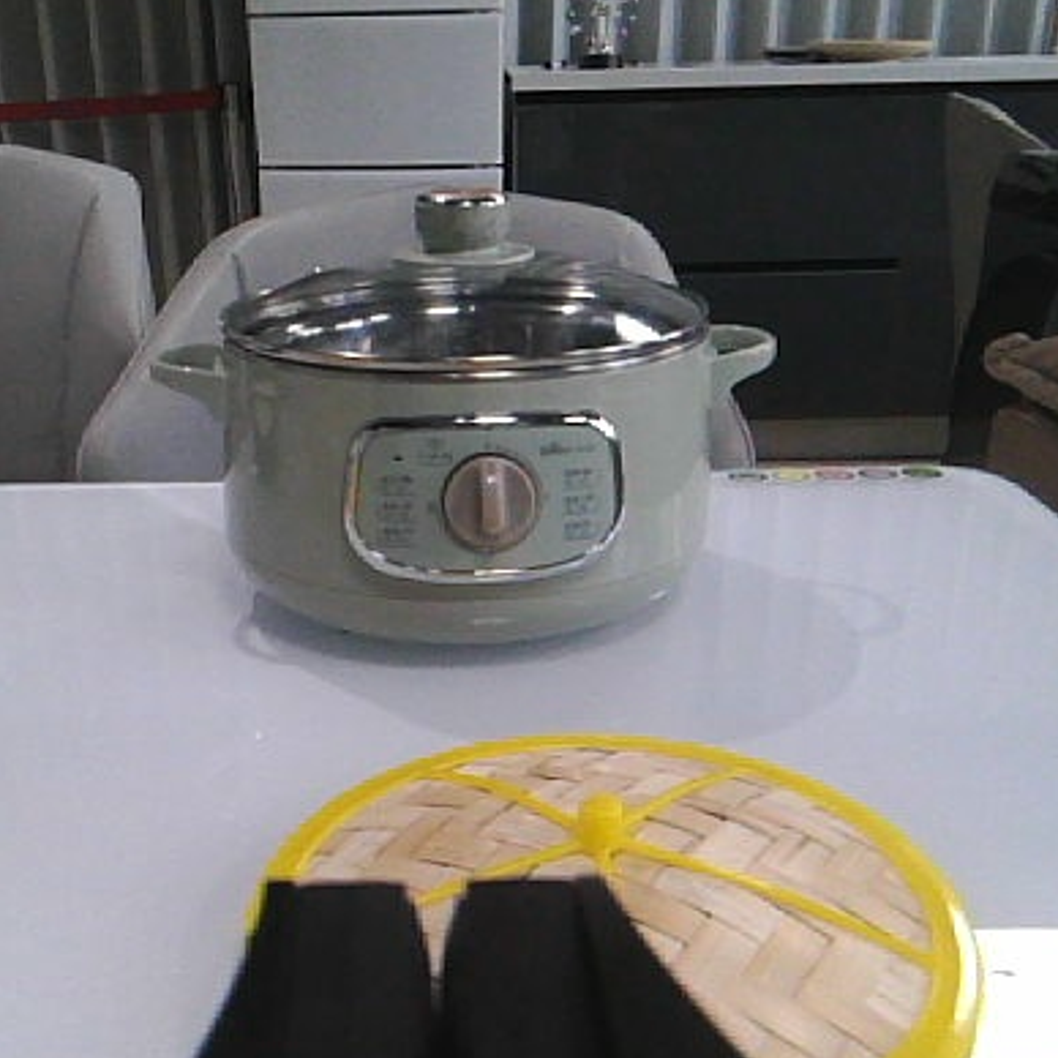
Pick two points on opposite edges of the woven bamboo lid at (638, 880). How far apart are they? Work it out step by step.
Actual span ≈ 20.8 cm
Edges: (389, 772), (974, 1027)
Span in the image = √((974 - 389)² + (1027 - 772)²) = 638 px
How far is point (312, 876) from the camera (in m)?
0.421
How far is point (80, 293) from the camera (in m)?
1.459
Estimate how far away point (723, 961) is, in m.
0.367
